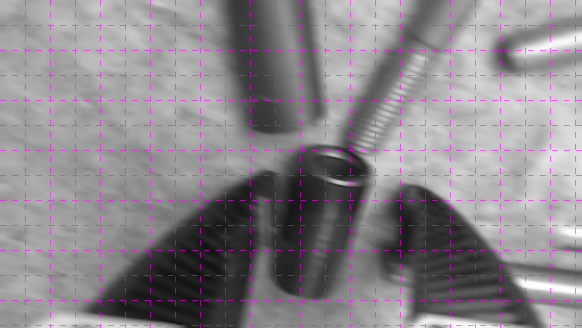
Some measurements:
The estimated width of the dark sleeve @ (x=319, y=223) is 0.017 m.
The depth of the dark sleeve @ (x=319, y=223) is 0.107 m.
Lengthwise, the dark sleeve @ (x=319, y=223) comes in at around 0.038 m.
